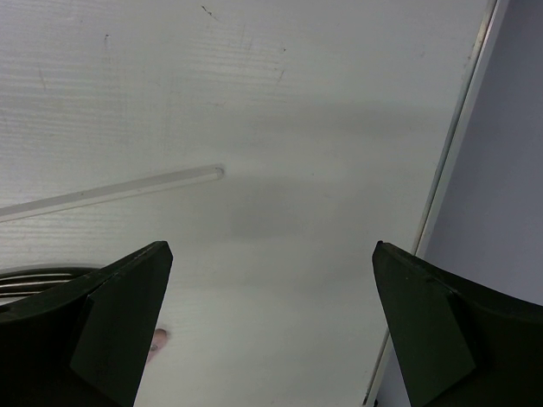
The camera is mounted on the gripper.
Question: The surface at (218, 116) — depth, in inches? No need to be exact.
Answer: 8 in

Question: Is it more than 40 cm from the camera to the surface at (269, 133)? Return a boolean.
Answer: False

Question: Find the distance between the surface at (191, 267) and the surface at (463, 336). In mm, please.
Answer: 187 mm

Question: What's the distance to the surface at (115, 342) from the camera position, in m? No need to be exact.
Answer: 0.10 m

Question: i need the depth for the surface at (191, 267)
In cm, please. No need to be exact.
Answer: 24 cm

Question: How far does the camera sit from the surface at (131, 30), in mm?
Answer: 172 mm

